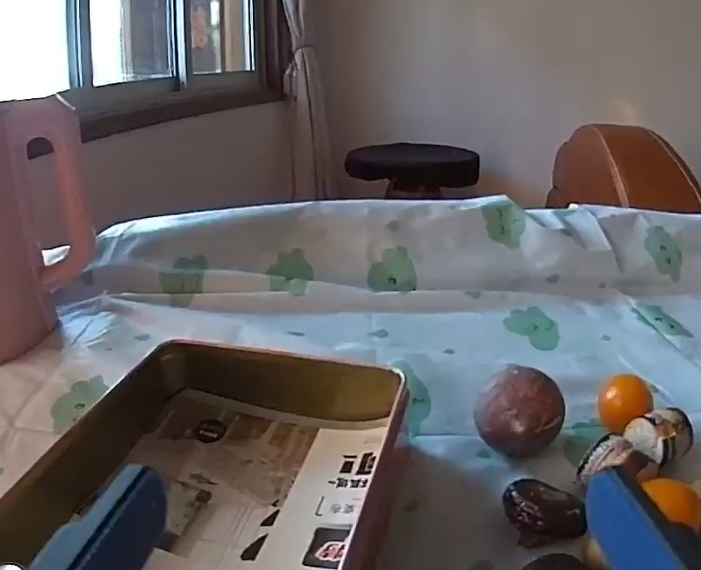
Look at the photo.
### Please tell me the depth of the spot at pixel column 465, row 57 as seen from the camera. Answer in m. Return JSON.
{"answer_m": 2.306}

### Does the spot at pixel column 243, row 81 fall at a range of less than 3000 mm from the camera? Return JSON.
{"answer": true}

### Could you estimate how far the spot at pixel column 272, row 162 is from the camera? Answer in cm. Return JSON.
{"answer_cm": 230.3}

